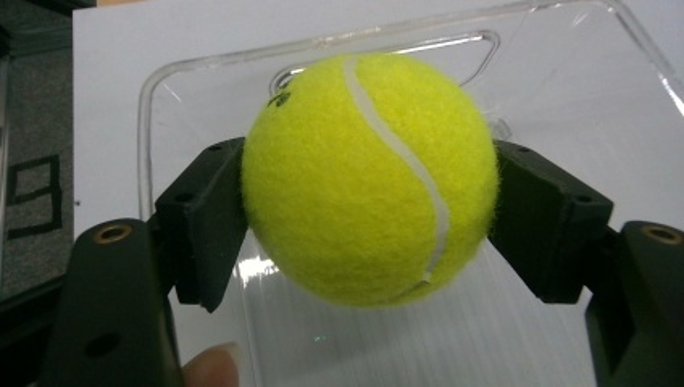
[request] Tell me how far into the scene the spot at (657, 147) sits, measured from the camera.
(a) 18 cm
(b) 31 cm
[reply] a
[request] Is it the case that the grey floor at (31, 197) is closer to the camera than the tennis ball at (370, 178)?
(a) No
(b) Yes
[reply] a
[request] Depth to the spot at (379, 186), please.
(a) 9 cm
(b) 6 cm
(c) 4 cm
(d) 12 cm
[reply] b
